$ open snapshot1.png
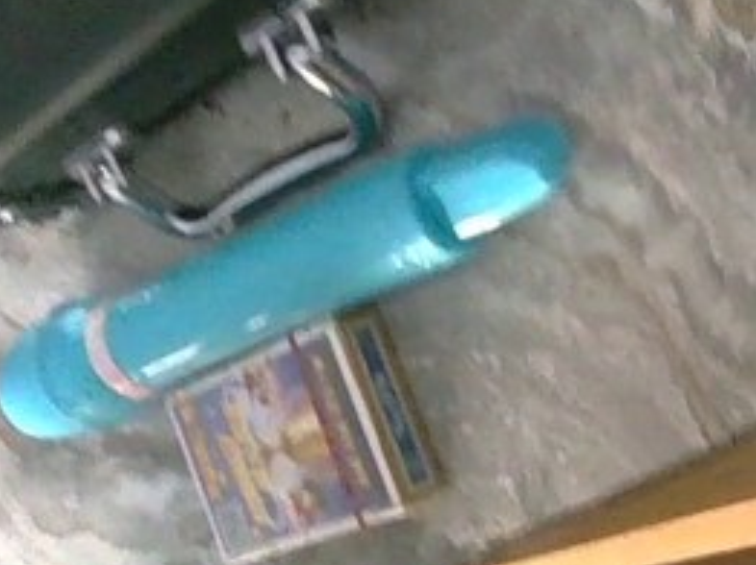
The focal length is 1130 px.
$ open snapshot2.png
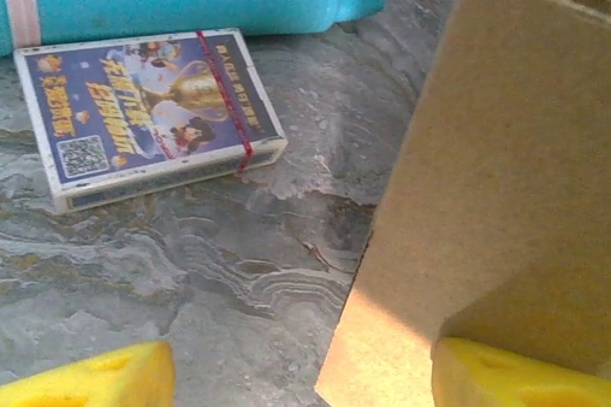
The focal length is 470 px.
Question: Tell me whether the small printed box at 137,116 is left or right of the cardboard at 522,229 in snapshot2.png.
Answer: left

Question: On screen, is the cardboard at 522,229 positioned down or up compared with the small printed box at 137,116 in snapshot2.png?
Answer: down

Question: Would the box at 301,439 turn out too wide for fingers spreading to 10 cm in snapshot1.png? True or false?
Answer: false

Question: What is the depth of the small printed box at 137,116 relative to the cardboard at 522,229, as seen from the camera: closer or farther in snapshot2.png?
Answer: farther

